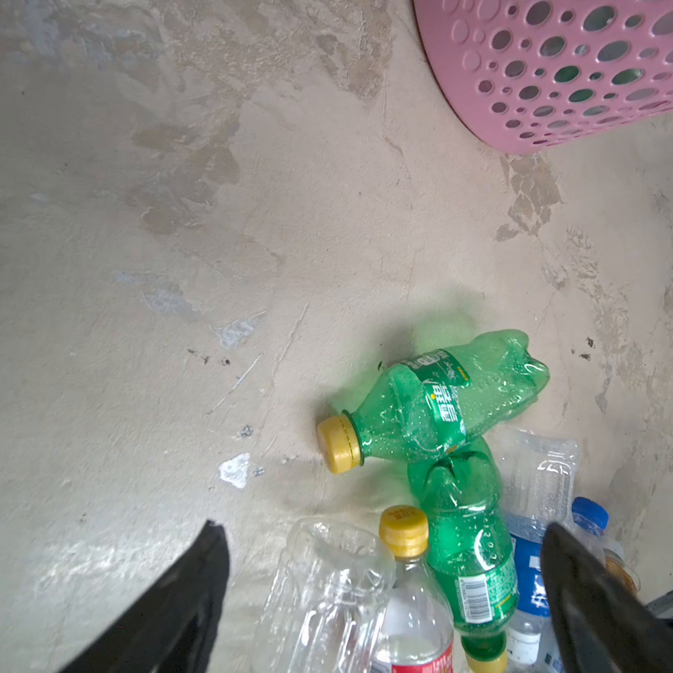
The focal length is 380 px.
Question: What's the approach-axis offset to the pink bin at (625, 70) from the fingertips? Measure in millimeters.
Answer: 198 millimeters

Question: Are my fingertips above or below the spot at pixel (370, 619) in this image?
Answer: Above

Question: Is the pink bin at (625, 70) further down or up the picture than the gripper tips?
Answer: Up

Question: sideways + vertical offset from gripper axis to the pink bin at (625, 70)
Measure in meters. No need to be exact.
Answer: Right 0.15 meters, up 0.11 meters

